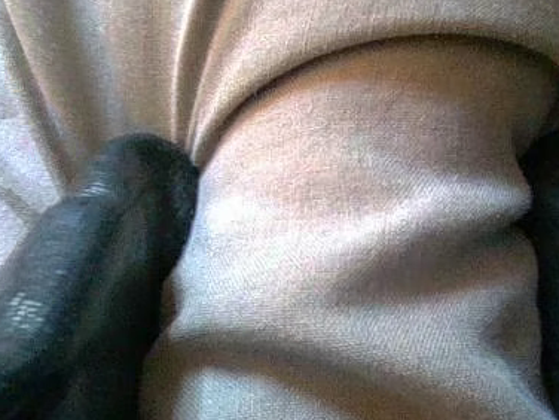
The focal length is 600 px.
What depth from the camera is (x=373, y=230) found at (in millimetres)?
62

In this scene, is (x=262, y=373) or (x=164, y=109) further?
(x=164, y=109)

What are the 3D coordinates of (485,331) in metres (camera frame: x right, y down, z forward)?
(0.022, 0.013, 0.062)

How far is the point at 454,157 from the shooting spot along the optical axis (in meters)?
0.066

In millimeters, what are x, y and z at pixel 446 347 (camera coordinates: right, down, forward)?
(17, 14, 59)

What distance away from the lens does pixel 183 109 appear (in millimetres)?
84

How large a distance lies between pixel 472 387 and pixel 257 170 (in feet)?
0.113

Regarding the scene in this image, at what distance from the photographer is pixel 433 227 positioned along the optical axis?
62 mm

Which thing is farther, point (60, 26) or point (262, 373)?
point (60, 26)

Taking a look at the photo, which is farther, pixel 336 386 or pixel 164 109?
pixel 164 109

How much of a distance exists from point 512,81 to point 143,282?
0.049m

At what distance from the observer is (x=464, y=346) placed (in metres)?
0.060

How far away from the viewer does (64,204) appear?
70mm

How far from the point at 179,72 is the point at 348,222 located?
0.033 metres

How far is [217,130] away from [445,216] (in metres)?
0.033

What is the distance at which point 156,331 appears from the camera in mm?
73

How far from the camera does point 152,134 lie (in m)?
0.093

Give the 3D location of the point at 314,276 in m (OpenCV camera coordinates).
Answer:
(0.004, 0.007, 0.062)

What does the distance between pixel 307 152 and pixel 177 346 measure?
1.02 inches

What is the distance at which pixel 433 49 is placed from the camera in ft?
0.216

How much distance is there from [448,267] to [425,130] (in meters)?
0.015
